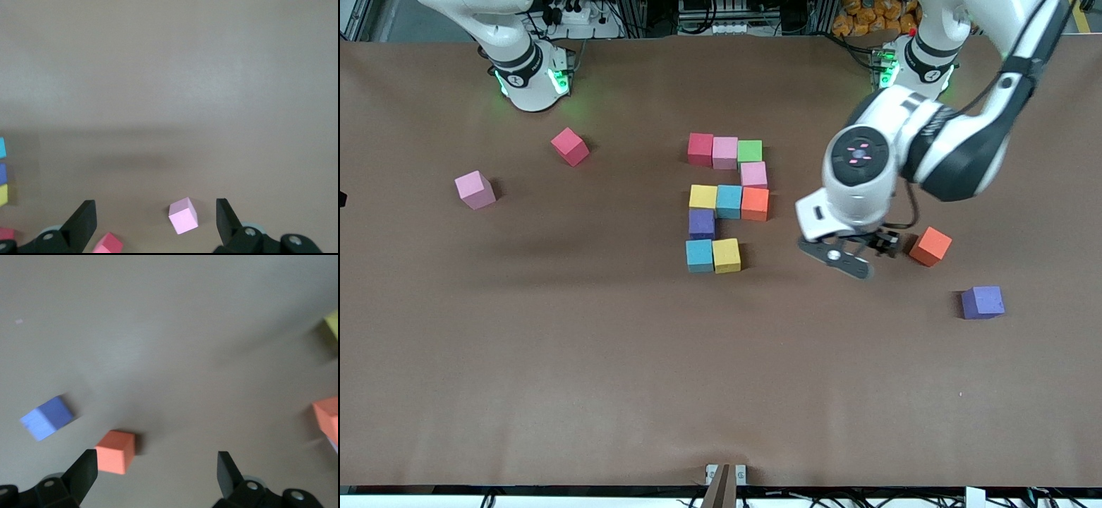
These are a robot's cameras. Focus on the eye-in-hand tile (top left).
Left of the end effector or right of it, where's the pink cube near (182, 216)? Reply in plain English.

With respect to the fingers, the pink cube near (182, 216) is located on the right.

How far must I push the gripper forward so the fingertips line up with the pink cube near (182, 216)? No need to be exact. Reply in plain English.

Projected onto the approach axis, the distance from the fingertips to the pink cube near (182, 216) comes to 14in.

